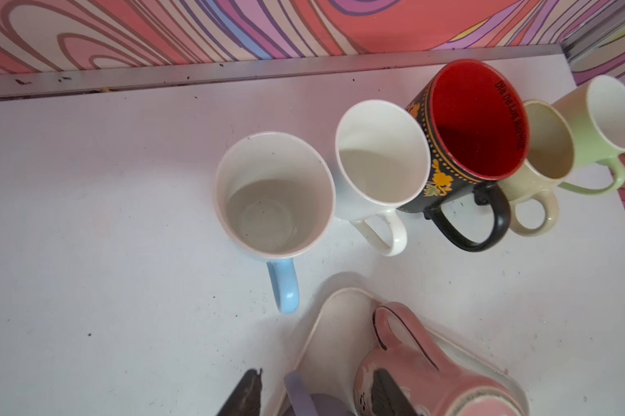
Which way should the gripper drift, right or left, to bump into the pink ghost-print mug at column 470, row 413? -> Right
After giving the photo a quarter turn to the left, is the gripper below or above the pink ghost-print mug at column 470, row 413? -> Below
